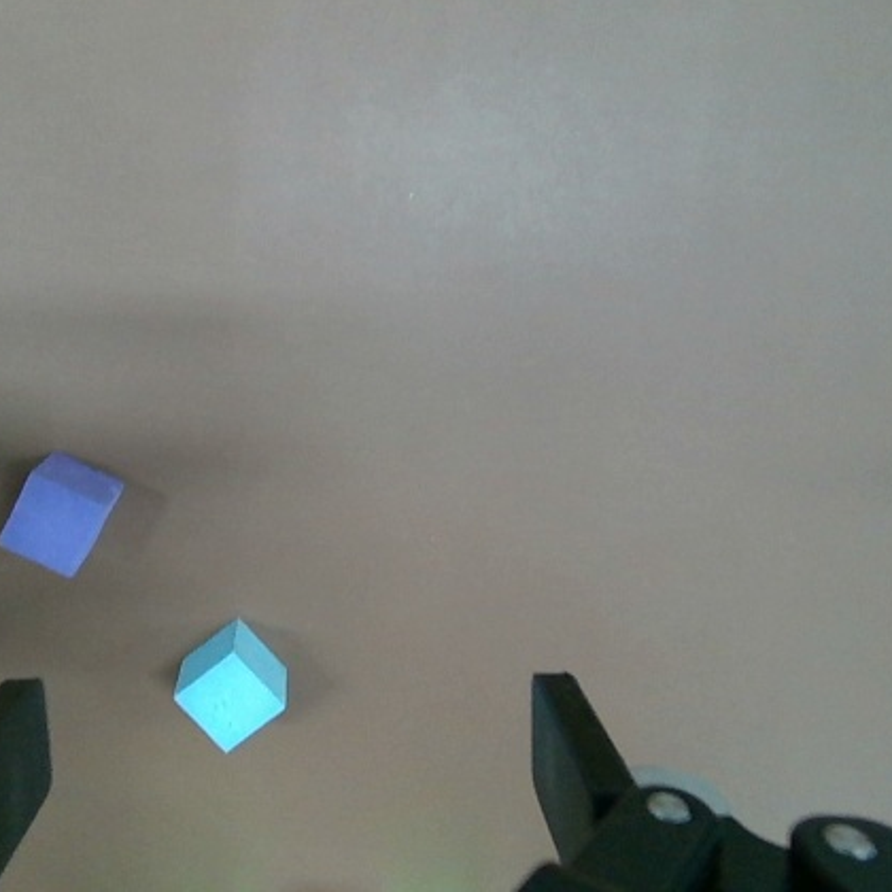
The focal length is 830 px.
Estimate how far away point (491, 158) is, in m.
0.597
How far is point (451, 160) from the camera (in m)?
0.597
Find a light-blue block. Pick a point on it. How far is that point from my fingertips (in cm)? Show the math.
Where the fingertips would meet: pixel (292, 685), depth ≈ 16.4 cm
Light-blue block: pixel (230, 680), depth ≈ 60.6 cm
Ahead = object depth − fingertip depth = 60.6 − 16.4 = 44.2 cm
Right of the fingertips ≈ -7.5 cm
Down from the fingertips ≈ 15.8 cm
Straight-line distance = √(ahead² + right² + down²) = √(44.2² + (-7.5)² + 15.8²) = 47.5 cm
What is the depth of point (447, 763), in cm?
69.0
